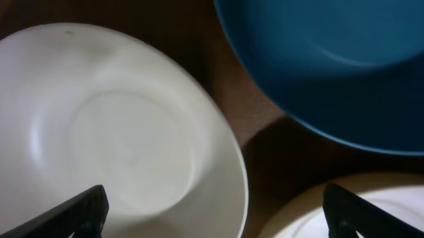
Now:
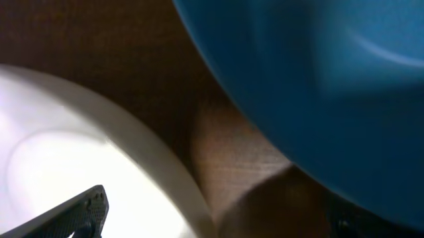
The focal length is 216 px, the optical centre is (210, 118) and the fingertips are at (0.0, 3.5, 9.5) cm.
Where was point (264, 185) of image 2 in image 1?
[265, 131]
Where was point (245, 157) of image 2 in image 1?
[253, 110]
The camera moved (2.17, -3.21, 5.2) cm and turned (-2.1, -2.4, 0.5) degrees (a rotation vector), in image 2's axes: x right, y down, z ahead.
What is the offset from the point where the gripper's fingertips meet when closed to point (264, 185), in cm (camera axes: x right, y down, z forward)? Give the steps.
Same point in image 1: (265, 131)
Lens distortion: small
Without the rotation = (265, 131) rotated by (2.1, 2.4, -0.5) degrees = (275, 123)
Disparity in y = 123 − 185 = -62 px
Pixels from centre = 123 − 118 = 5 px
Depth = (focal length × move down − pixels from centre × move ahead) ÷ disparity = (216 × (-3.21) − 5 × 5.2) ÷ (-62) = (-693.36 − 26) ÷ (-62) = -719.36 ÷ (-62) = 11.6 cm
Right of the camera = (x − centre x) × depth ÷ focal length = (264 − 210) × 11.6 ÷ 216 = 2.9 cm
Down from the camera = (y − centre y) × depth ÷ focal length = (185 − 118) × 11.6 ÷ 216 = 3.6 cm
From the fingertips = (right, down, depth) − fingertips = (2.9, 3.6, 11.6) − (0.0, 3.5, 9.5) = (2.9, 0.1, 2.1) cm
Between the fingers? no
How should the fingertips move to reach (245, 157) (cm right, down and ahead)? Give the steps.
Same point in image 1: (253, 110)
Lens distortion: small
Without the rotation = (253, 110) rotated by (2.1, 2.4, -0.5) degrees = (262, 102)
Disparity in y = 102 − 157 = -55 px
Pixels from centre = 102 − 118 = -16 px
Depth = (focal length × move down − pixels from centre × move ahead) ÷ disparity = (216 × (-3.21) − (-16) × 5.2) ÷ (-55) = (-693.36 − (-83.2)) ÷ (-55) = -610.16 ÷ (-55) = 11.1 cm
Right of the camera = (x − centre x) × depth ÷ focal length = (245 − 210) × 11.1 ÷ 216 = 1.8 cm
Down from the camera = (y − centre y) × depth ÷ focal length = (157 − 118) × 11.1 ÷ 216 = 2.0 cm
From the fingertips = (right, down, depth) − fingertips = (1.8, 2.0, 11.1) − (0.0, 3.5, 9.5) = (1.8, -1.5, 1.6) cm
Between the fingers? no
